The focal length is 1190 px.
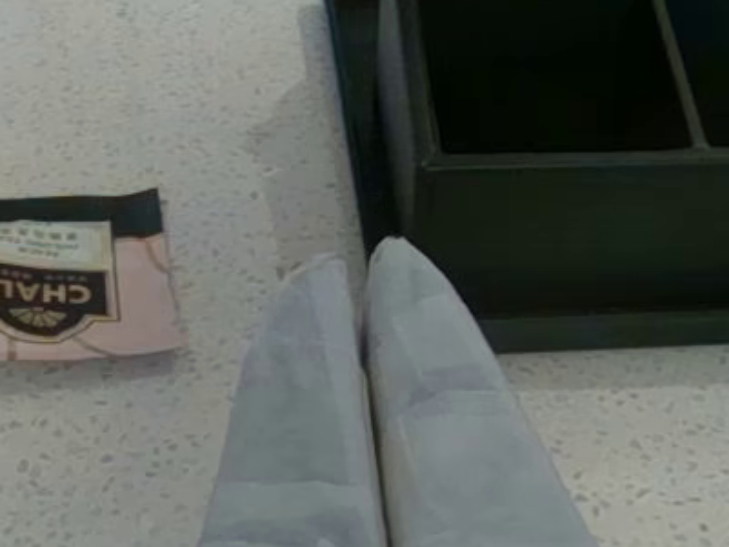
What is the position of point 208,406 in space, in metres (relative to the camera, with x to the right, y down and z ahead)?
(-0.048, 0.041, 0.359)

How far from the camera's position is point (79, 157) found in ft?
1.49

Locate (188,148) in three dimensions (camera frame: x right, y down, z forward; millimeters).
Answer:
(-68, -47, 462)

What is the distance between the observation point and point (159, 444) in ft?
1.14

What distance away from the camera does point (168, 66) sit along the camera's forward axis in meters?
0.51

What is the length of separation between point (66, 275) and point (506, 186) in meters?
0.15

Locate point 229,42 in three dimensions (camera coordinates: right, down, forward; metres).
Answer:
(-0.059, -0.099, 0.524)

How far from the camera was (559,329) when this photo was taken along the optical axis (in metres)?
0.37

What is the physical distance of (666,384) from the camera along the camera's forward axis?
14.71 inches

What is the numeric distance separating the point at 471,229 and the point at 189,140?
150 mm

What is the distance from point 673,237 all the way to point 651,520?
3.42 inches

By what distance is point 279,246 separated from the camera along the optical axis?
418 millimetres

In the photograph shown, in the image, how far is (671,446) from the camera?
0.35m

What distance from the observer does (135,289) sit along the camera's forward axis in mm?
394

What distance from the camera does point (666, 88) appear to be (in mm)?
377
